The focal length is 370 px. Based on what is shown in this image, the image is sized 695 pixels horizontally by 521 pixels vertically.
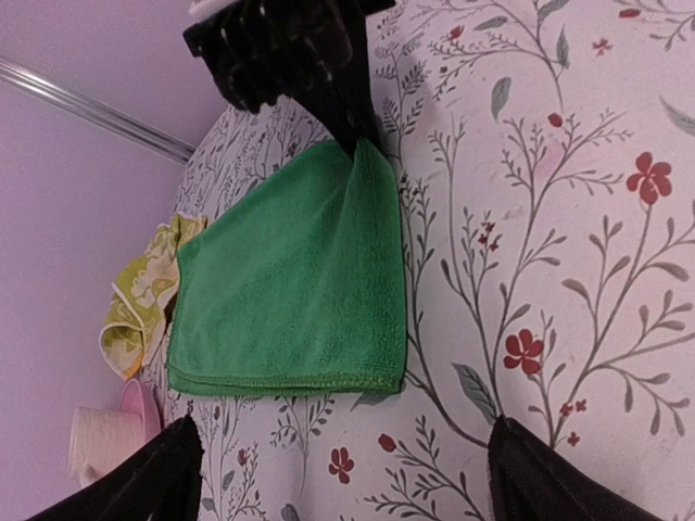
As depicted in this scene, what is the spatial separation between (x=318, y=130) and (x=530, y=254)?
0.667ft

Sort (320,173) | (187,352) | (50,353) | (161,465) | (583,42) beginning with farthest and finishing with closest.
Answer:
(50,353) → (187,352) → (320,173) → (583,42) → (161,465)

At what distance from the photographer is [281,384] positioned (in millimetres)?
182

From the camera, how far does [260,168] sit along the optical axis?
34.4 cm

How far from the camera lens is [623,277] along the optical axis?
0.303 feet

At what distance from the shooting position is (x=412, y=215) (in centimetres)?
17.2

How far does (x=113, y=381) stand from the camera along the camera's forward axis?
452mm

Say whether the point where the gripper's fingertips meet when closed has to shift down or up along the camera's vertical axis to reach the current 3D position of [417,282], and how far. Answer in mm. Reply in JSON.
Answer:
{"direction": "up", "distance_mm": 40}

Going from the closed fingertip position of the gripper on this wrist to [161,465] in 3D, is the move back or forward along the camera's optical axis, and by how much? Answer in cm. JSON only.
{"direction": "back", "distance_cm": 2.5}

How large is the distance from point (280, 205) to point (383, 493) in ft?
0.631

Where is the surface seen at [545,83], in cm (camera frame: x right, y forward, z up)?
(8.9, 13.5, 7.6)

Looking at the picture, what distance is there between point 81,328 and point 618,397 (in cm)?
60.0

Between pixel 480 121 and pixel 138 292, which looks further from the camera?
pixel 138 292

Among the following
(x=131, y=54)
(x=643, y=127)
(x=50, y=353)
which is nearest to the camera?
(x=643, y=127)

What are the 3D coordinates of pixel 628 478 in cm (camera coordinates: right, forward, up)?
(8.0, 7.0, -6.3)

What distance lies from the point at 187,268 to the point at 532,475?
35.9cm

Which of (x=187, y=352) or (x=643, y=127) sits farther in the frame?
(x=187, y=352)

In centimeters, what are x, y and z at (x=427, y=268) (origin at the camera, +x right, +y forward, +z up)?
(3.5, 15.5, -0.6)

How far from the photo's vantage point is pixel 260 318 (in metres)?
0.223

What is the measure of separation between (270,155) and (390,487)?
0.293m

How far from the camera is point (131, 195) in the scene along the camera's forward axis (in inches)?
23.69

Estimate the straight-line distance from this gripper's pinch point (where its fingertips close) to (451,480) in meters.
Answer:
0.050

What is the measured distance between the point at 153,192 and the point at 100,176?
4.37 inches

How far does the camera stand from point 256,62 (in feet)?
0.254

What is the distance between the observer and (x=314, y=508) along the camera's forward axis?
150mm

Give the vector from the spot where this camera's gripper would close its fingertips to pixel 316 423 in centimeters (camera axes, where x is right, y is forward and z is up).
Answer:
(-1.4, 7.7, -3.2)
